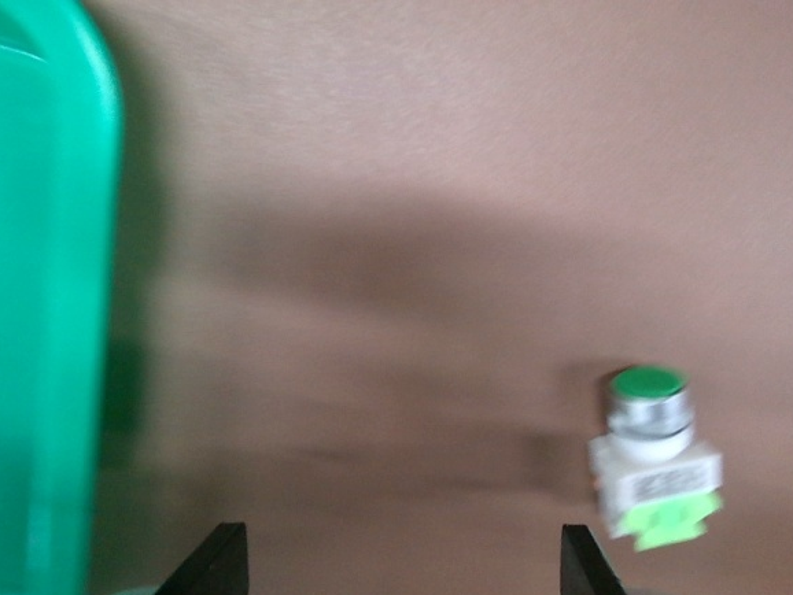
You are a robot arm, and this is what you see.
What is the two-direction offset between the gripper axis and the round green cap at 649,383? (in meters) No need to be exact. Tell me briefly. Move the gripper 0.09m to the right and 0.04m up.
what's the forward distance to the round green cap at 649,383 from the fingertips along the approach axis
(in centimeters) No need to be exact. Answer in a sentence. Along the tool axis, the round green cap at 649,383 sits beyond the tool tip by 3cm.
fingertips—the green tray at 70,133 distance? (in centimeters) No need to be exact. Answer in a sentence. The distance separating the green tray at 70,133 from the fingertips is 14cm.
